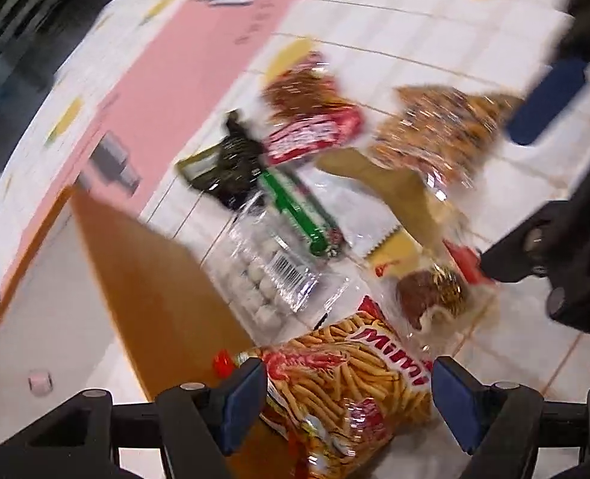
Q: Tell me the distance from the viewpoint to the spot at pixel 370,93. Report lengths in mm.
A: Roughly 310 mm
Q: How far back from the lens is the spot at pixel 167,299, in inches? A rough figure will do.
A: Roughly 9 in
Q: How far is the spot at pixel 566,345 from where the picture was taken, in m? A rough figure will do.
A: Roughly 0.18 m
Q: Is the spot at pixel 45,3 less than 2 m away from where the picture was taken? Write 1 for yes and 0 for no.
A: 0
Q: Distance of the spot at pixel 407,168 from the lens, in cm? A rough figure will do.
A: Roughly 24 cm
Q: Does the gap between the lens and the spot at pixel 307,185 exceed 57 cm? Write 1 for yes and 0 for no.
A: 0
